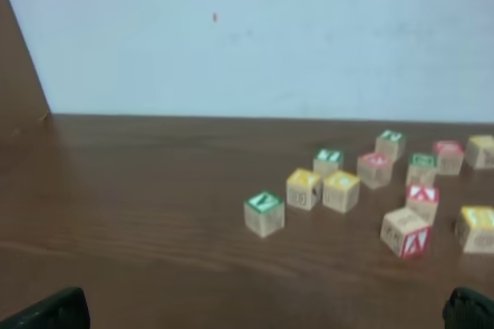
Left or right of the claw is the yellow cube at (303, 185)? Right
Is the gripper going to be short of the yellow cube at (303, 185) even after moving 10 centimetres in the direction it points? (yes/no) Yes
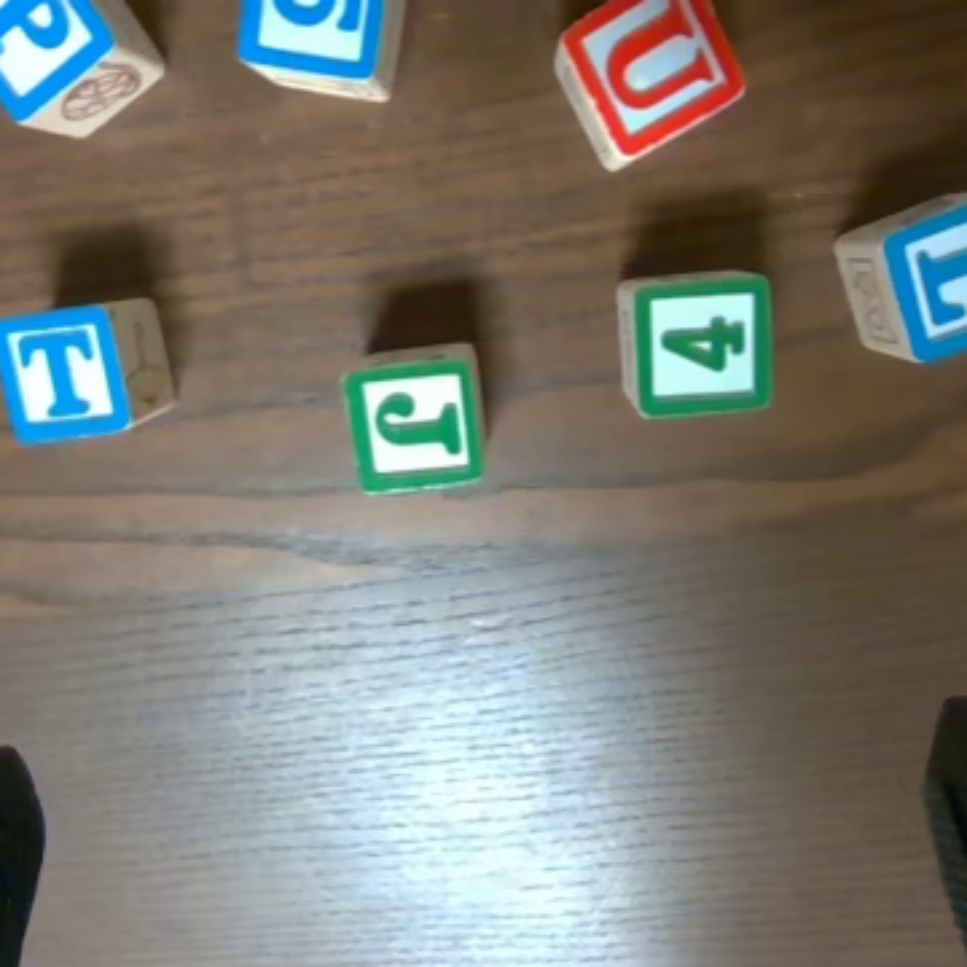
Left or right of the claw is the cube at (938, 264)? Right
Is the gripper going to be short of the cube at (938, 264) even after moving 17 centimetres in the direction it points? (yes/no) No
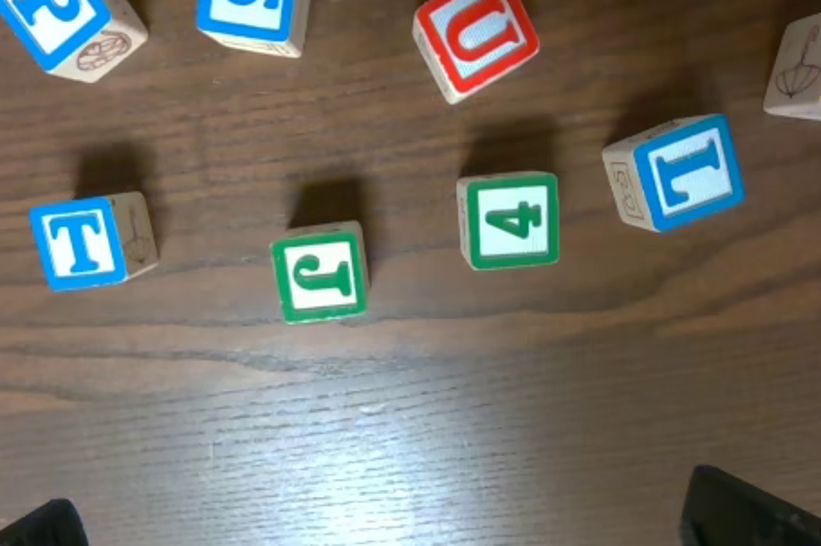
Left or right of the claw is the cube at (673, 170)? Right
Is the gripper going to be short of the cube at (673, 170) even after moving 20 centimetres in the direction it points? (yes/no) No
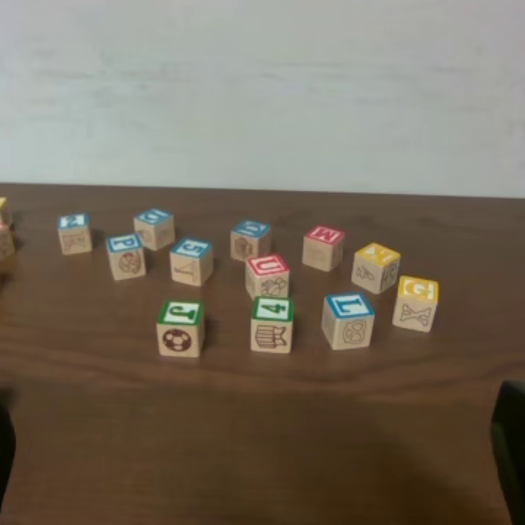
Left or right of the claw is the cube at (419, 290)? Right
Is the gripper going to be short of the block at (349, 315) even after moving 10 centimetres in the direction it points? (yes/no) Yes
